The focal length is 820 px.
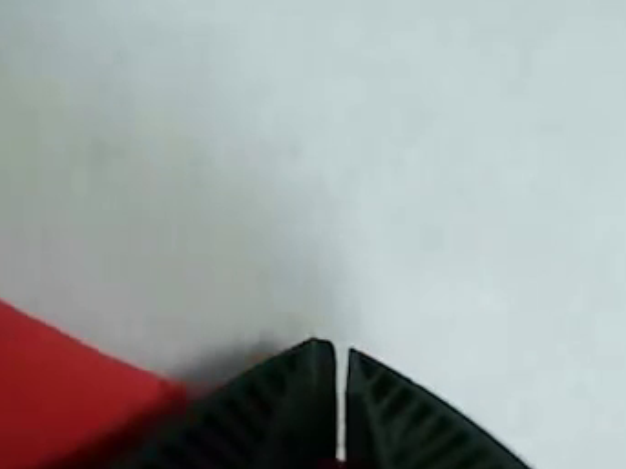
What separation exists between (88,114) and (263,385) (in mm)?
48

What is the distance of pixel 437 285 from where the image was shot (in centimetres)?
14.3

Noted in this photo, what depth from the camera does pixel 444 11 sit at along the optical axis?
15.1cm

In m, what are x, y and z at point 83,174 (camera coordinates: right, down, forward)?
(-0.033, -0.009, 0.124)

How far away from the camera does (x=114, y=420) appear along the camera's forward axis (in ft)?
0.39

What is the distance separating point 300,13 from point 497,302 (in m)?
0.06

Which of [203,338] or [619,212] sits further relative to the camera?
[619,212]

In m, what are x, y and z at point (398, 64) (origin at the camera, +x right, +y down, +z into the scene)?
(0.015, -0.030, 0.146)

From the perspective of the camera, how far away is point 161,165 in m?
0.13

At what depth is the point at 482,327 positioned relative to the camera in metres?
0.14

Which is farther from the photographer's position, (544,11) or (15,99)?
(544,11)

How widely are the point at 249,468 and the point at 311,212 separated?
0.05 metres

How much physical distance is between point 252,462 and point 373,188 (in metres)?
0.06

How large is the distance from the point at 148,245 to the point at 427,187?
0.163ft

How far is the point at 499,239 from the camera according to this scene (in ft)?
0.49

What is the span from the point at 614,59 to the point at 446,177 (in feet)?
0.16

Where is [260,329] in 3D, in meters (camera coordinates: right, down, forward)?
(-0.008, 0.015, 0.130)

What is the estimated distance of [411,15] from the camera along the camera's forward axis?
14.8cm

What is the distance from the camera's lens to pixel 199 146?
0.13 meters

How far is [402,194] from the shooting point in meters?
0.14
